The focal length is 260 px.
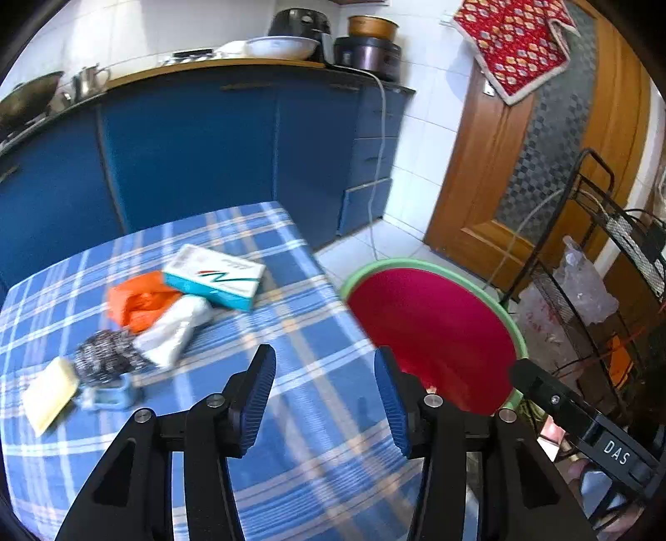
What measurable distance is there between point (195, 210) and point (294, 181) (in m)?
0.360

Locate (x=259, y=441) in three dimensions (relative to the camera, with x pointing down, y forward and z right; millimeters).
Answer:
(108, 150, -47)

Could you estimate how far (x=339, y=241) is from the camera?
126.4 cm

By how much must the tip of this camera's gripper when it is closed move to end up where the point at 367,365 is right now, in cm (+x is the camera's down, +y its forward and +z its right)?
(3.1, 7.1, 3.3)

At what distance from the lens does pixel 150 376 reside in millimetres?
169

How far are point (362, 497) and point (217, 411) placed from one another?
0.129m

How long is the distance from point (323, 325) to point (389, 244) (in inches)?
45.50

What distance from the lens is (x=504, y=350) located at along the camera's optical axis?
0.887ft

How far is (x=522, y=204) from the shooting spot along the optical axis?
85.1 centimetres

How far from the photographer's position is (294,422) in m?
0.163

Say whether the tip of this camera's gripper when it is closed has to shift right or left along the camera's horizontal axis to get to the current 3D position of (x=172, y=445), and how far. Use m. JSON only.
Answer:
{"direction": "left", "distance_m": 0.050}

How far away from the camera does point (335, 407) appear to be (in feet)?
0.571

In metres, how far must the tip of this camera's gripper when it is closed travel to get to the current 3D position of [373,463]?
0.095

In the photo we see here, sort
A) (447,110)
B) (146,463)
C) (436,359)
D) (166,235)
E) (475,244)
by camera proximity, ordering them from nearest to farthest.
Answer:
(146,463)
(166,235)
(436,359)
(447,110)
(475,244)

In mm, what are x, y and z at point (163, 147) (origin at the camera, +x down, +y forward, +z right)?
(-306, 428, -365)

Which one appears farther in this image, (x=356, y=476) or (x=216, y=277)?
(x=216, y=277)

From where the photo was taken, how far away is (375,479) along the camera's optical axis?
0.135 meters

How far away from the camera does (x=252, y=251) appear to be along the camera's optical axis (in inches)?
11.46

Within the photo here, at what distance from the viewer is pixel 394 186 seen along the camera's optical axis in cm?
131.0

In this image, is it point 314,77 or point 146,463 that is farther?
point 314,77

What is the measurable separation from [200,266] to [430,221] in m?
1.250

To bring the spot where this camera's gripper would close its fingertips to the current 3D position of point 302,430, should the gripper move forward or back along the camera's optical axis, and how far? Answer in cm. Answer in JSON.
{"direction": "forward", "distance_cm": 2.9}

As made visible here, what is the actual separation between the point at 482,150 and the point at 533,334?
0.813 meters

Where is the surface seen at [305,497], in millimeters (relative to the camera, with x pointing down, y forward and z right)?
(138, 124, -14)

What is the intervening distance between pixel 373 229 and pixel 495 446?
4.552ft

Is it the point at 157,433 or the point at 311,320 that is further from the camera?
the point at 311,320

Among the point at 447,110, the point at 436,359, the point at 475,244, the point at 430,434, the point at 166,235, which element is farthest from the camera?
the point at 475,244
